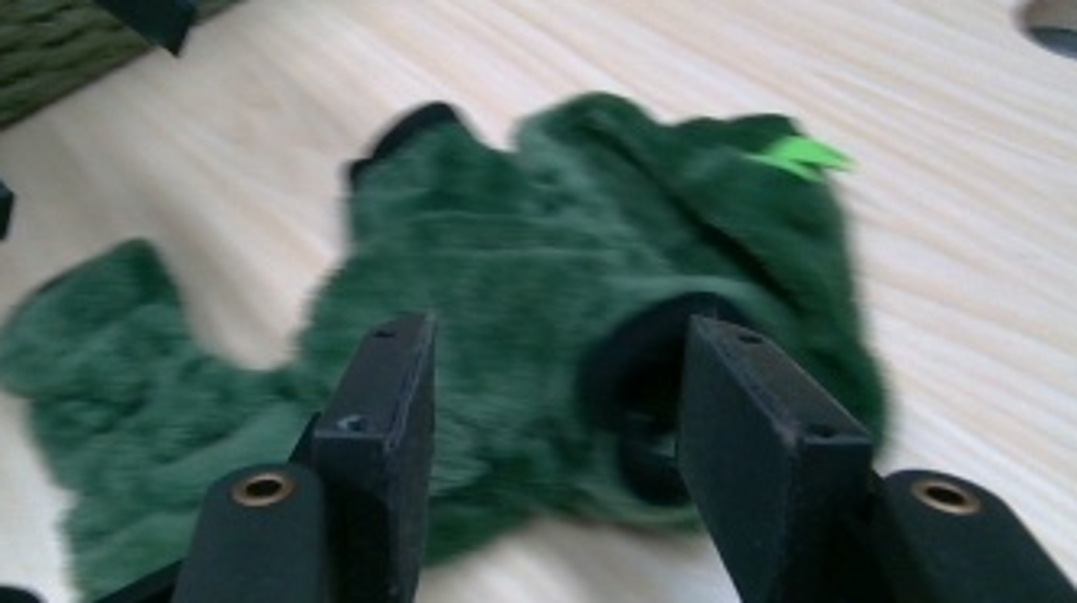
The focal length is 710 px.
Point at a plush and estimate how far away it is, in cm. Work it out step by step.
Position in the image: (621, 228)
Opposite edges: (398, 123), (463, 549)
Span in the image = sqrt((463 - 398)**2 + (549 - 123)**2) = 431 px
Real span ~ 13.1 cm
Distance = focal length * real span / span in the image = 710 * 13.1 / 431 = 21.6 cm
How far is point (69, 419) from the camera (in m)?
0.203
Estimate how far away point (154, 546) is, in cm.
17.7
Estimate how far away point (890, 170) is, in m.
0.251
